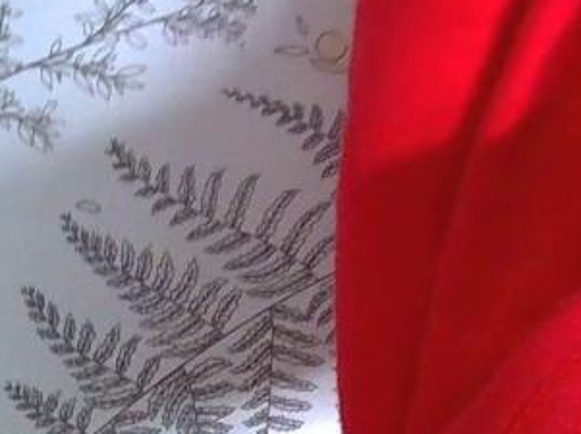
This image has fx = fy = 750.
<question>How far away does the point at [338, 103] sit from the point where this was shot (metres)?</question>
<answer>Around 0.18 metres.</answer>
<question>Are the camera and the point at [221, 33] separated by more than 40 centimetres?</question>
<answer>Nope.</answer>
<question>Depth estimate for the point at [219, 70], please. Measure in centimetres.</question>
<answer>18 centimetres.</answer>
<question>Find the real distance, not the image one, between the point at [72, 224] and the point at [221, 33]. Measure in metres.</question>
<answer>About 0.06 metres.</answer>
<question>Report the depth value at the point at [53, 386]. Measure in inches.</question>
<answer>The depth is 7 inches.</answer>
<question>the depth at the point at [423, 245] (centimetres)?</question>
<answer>I'd say 13 centimetres.</answer>
